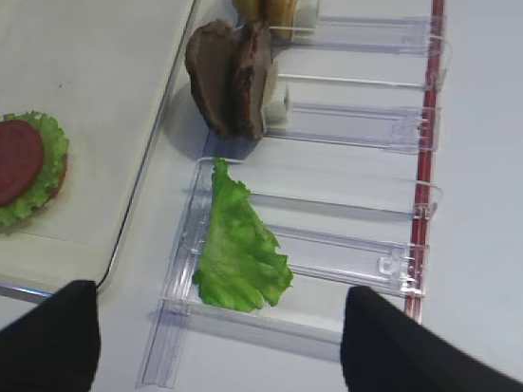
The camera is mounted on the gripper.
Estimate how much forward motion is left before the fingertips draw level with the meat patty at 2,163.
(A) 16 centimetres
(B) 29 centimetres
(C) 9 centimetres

B

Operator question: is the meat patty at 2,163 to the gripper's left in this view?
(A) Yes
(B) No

A

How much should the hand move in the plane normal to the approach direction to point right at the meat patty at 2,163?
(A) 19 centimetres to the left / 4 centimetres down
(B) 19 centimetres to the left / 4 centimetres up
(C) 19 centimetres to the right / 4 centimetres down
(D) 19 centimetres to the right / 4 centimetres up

A

